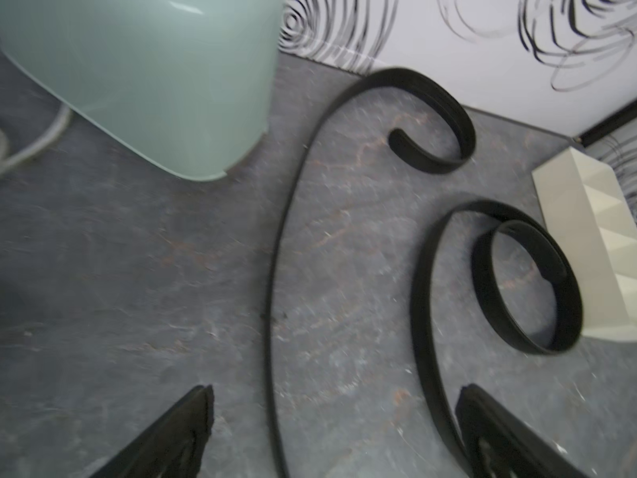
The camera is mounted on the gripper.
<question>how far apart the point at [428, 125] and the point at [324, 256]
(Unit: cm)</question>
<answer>30.1</answer>
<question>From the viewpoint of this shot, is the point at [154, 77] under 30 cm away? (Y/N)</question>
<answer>Y.</answer>
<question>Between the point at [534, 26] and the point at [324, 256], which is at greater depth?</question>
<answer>point at [534, 26]</answer>
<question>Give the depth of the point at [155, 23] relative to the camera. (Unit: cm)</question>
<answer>15.1</answer>
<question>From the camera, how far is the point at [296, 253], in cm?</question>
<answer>29.0</answer>
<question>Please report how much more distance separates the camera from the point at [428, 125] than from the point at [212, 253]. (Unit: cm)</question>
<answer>18.1</answer>
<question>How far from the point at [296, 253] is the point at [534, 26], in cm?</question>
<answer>51.9</answer>
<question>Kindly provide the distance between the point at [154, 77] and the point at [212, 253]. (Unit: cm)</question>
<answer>13.6</answer>
